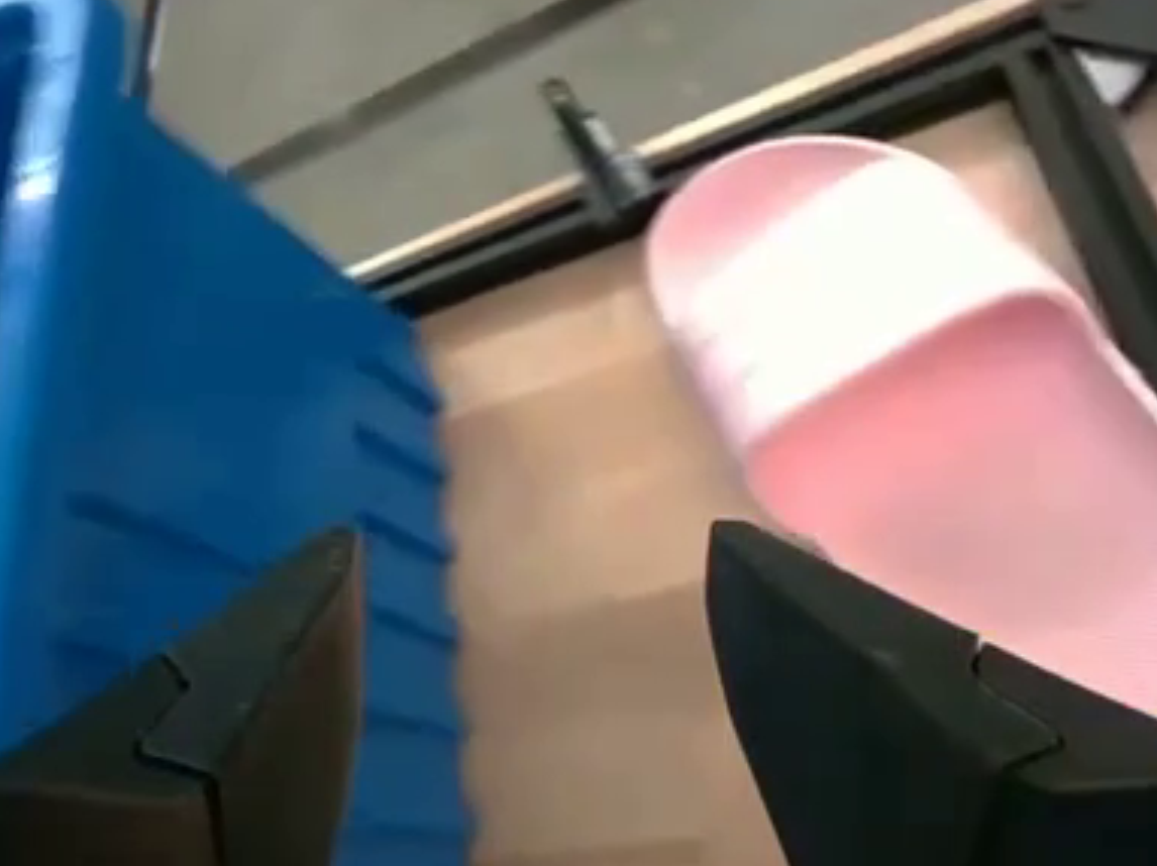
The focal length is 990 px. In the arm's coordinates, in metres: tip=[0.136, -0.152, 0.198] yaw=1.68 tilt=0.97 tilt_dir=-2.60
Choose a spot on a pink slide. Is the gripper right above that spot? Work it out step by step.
Pink slide: pixel (985, 446)
Where the gripper would land: (897, 758)
Offset right in the image ≈ 0.039 m
Offset up in the image ≈ 0.077 m
Image right, in the arm's axes = (cos(yaw), sin(yaw)) = (cos(1.68), sin(1.68)) = (-0.109, 0.994)
Image up, in the arm's axes = (-sin(yaw), cos(yaw)) = (-0.994, -0.109)
Move = offset right * image right + offset up * image up = 0.039 * (-0.109, 0.994) + 0.077 * (-0.994, -0.109) = (-0.081, 0.030) m
Goal = tip + move = (0.136, -0.152) + (-0.081, 0.030) = (0.055, -0.122) m
Length of the move = sqrt((-0.081)^2 + 0.030^2) = 0.086 m
Lined up (within 0.02 m)? 0.086 >= 0.02, so no
